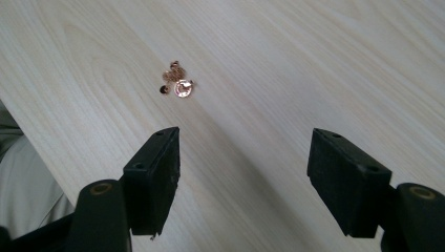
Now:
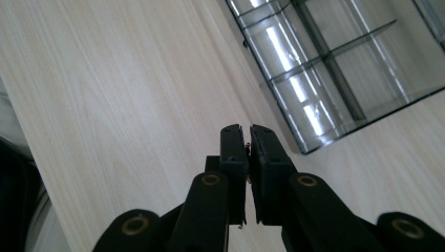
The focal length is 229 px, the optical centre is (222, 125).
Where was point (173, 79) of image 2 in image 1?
out of view
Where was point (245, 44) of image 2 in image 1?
out of view
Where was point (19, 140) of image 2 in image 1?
out of view
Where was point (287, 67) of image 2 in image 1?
out of view
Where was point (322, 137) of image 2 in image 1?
out of view
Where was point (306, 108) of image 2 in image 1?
out of view
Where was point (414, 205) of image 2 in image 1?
out of view
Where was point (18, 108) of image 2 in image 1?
out of view
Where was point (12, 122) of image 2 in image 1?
out of view
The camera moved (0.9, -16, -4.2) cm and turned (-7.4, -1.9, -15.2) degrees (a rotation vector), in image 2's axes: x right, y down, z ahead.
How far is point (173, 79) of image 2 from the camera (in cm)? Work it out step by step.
Same point in image 1: out of view, so can't triangulate
Depth by eye ~ 21.1 cm
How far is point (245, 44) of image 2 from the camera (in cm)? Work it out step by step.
Same point in image 1: out of view, so can't triangulate
Depth by eye ~ 21.0 cm
